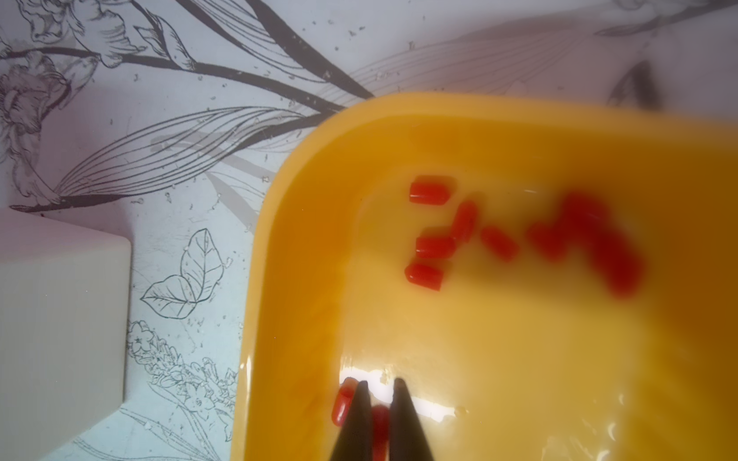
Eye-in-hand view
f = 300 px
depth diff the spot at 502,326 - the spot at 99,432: -3 inches
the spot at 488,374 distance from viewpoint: 6 inches
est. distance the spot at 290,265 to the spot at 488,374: 4 inches
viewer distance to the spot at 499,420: 6 inches
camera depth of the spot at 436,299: 6 inches
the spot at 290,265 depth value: 4 inches
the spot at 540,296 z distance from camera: 5 inches
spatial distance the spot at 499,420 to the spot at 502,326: 2 inches
